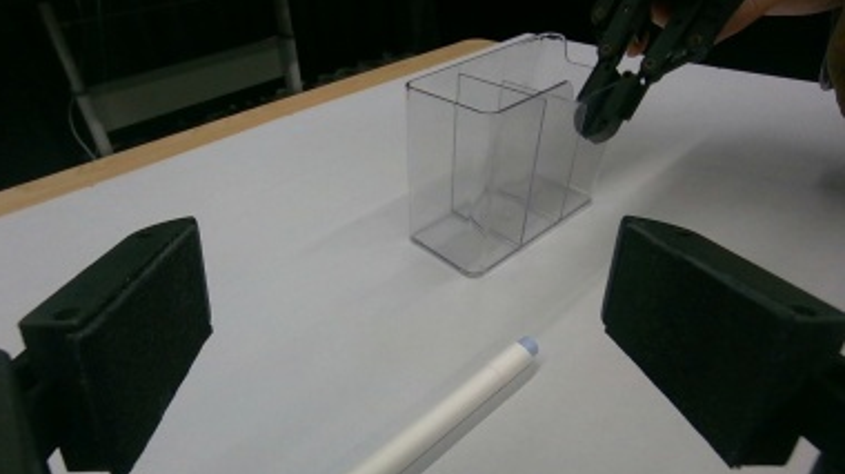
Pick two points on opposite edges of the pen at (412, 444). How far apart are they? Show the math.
Real span ≈ 1.8 cm
Opposite edges: (403, 433), (428, 464)
Span in the image = √((428 - 403)² + (464 - 433)²) = 40 px
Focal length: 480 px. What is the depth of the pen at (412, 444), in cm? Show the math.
Distance from the camera = focal length × real span / span in the image = 480 × 1.8 / 40 = 21.6 cm
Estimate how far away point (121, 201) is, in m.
0.395
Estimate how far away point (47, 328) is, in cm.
6.1
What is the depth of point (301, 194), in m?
0.385
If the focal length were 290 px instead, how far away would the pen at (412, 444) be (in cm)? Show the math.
Distance from the camera = focal length × real span / span in the image = 290 × 1.8 / 40 = 13.1 cm
